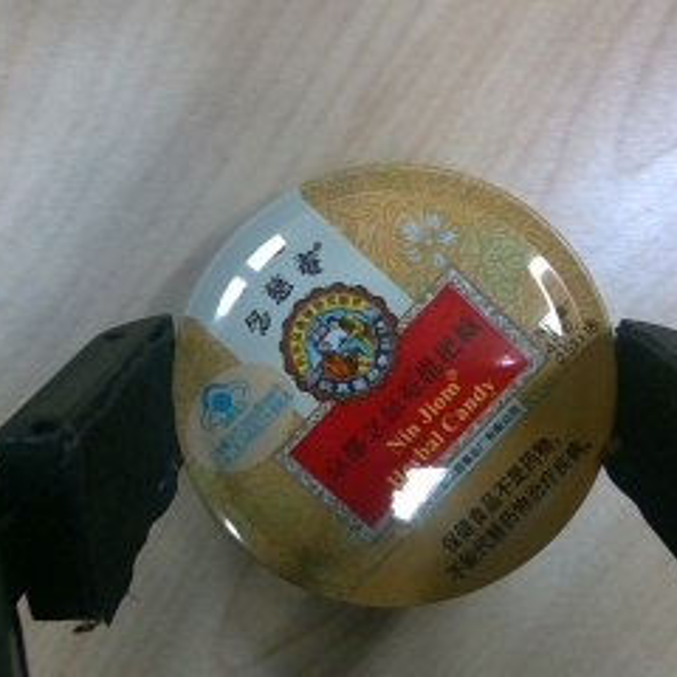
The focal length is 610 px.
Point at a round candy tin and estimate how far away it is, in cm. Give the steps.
Position in the image: (396, 365)
Edge pixels: (394, 167), (394, 605)
Apparent span = 605 − 167 = 438 px
Actual span ≈ 6.2 cm
Distance = focal length × actual span ÷ apparent span = 610 × 6.2 ÷ 438 = 8.6 cm
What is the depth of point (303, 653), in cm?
12.4
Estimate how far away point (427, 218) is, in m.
0.085
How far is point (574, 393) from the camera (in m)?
0.087
